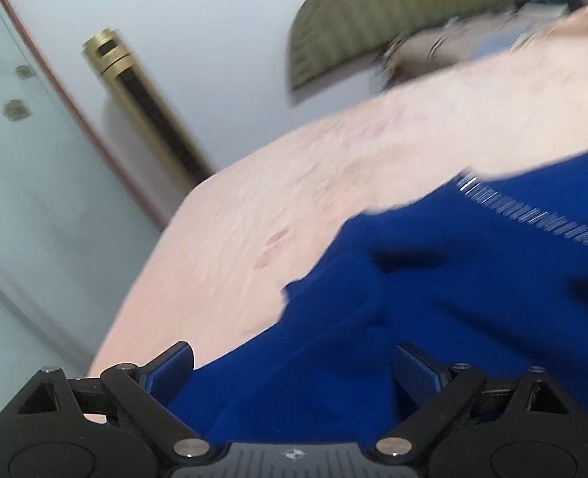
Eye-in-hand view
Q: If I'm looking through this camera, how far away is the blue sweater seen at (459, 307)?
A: roughly 0.156 m
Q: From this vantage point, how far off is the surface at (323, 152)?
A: roughly 0.441 m
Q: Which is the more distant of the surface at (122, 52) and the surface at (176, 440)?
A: the surface at (122, 52)
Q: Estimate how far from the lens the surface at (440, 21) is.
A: roughly 1.076 m
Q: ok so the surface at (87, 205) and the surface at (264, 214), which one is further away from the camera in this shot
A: the surface at (87, 205)
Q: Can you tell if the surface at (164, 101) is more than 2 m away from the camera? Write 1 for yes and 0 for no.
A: 0
